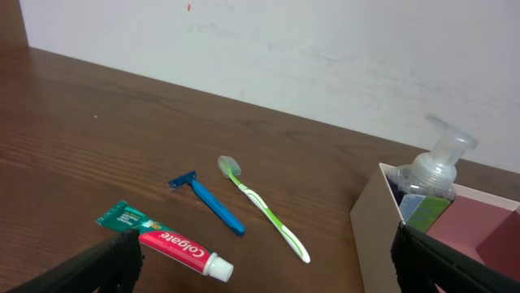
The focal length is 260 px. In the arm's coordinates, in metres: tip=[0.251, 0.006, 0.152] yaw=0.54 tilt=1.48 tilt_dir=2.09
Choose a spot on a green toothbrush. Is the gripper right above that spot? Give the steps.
Green toothbrush: pixel (264, 209)
Going straight down, the gripper lands: below the picture
Offset right in the picture ≈ 0.046 m
Offset up in the picture ≈ 0.180 m
Picture right, in the arm's axes = (cos(yaw), sin(yaw)) = (cos(0.54), sin(0.54)) = (0.858, 0.514)
Picture up, in the arm's axes = (-sin(yaw), cos(yaw)) = (-0.514, 0.858)
Move = offset right × picture right + offset up × picture up = 0.046 × (0.858, 0.514) + 0.180 × (-0.514, 0.858) = (-0.053, 0.178) m
Target = tip + move = (0.251, 0.006) + (-0.053, 0.178) = (0.198, 0.184) m
Length of the move = √((-0.053)² + 0.178²) = 0.186 m
Lined up (within 0.02 m)? 0.186 ≥ 0.02, so no
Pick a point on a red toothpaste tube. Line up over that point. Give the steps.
Red toothpaste tube: pixel (166, 242)
Going straight down, the gripper lands: below the picture
Offset right in the picture ≈ -0.054 m
Offset up in the picture ≈ 0.104 m
Picture right, in the arm's axes = (cos(yaw), sin(yaw)) = (cos(0.54), sin(0.54)) = (0.858, 0.514)
Picture up, in the arm's axes = (-sin(yaw), cos(yaw)) = (-0.514, 0.858)
Move = offset right × picture right + offset up × picture up = -0.054 × (0.858, 0.514) + 0.104 × (-0.514, 0.858) = (-0.100, 0.061) m
Target = tip + move = (0.251, 0.006) + (-0.100, 0.061) = (0.151, 0.067) m
Length of the move = √((-0.100)² + 0.061²) = 0.117 m
Lined up already (within 0.02 m)? 0.117 ≥ 0.02, so no
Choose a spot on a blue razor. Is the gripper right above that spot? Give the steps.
Blue razor: pixel (210, 203)
Going straight down, the gripper lands: below the picture
Offset right in the picture ≈ -0.023 m
Offset up in the picture ≈ 0.172 m
Picture right, in the arm's axes = (cos(yaw), sin(yaw)) = (cos(0.54), sin(0.54)) = (0.858, 0.514)
Picture up, in the arm's axes = (-sin(yaw), cos(yaw)) = (-0.514, 0.858)
Move = offset right × picture right + offset up × picture up = -0.023 × (0.858, 0.514) + 0.172 × (-0.514, 0.858) = (-0.108, 0.136) m
Target = tip + move = (0.251, 0.006) + (-0.108, 0.136) = (0.143, 0.142) m
Length of the move = √((-0.108)² + 0.136²) = 0.174 m
Lined up (within 0.02 m)? 0.174 ≥ 0.02, so no
